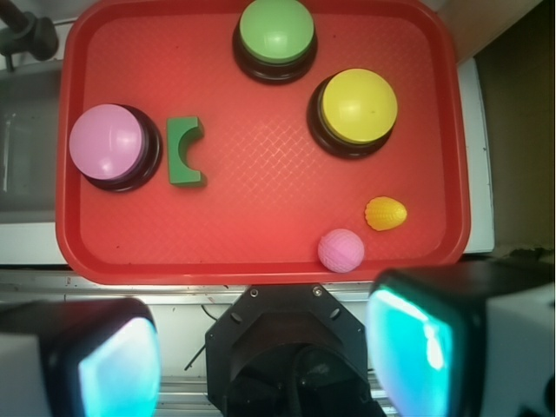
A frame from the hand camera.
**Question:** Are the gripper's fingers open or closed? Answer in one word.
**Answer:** Open

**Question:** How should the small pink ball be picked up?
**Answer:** Grip both sides gently so it doesn't roll

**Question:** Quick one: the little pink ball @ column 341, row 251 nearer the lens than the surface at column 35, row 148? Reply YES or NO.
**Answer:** YES.

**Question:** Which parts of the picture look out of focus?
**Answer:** The gripper fingers at the bottom left and right are blurry.

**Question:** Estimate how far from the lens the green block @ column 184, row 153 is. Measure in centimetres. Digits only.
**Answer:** 27.3

